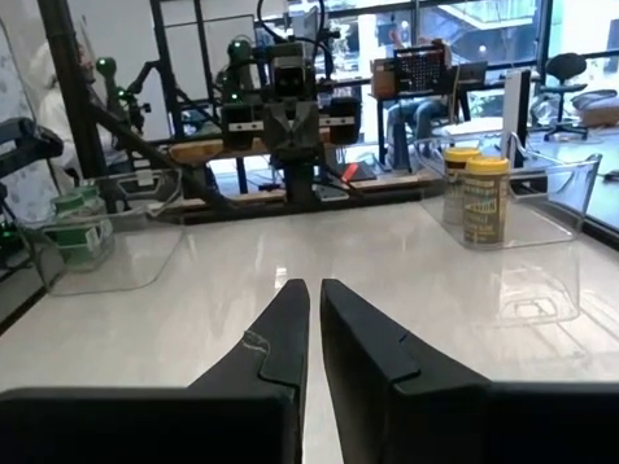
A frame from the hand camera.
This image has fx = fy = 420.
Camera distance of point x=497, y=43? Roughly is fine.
378 centimeters.
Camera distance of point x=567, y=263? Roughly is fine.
50 centimeters.
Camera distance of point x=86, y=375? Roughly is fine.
38 centimeters.
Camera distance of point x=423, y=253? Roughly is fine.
57 centimeters.
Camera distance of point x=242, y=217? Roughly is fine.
78 centimeters.
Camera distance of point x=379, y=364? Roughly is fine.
7 centimeters.
